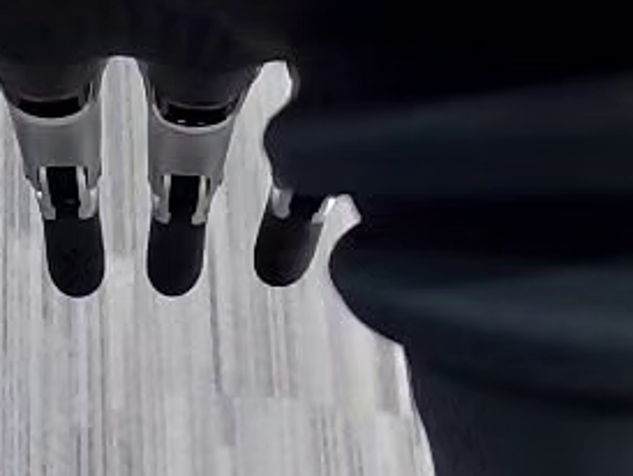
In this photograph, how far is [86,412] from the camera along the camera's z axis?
1.992 feet

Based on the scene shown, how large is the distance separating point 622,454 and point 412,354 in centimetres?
2.1

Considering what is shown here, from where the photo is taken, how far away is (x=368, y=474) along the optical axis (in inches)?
31.02

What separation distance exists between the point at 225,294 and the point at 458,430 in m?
0.692

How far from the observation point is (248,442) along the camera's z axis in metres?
0.701

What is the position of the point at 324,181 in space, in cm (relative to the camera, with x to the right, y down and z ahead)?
(0.0, -0.5, 6.7)

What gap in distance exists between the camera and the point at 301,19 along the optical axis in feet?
0.199

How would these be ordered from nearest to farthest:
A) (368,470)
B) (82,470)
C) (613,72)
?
(613,72) < (82,470) < (368,470)

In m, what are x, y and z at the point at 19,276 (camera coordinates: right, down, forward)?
(-0.273, 0.032, 0.618)

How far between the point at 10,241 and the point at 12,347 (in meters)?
0.102

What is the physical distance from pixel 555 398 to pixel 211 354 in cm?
67.1

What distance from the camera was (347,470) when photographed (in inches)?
30.38

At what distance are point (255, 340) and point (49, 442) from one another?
25.7 cm

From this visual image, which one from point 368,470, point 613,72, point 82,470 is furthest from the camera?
point 368,470

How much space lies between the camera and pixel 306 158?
6.7cm

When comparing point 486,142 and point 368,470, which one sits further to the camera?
point 368,470

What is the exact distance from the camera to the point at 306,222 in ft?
0.611

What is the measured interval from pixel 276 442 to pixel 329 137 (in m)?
0.697

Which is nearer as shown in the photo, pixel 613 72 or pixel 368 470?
pixel 613 72

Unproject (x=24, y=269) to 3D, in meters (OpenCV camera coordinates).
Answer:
(-0.270, 0.026, 0.624)

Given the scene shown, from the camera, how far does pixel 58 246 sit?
0.571ft

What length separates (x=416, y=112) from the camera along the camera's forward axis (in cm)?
6.0
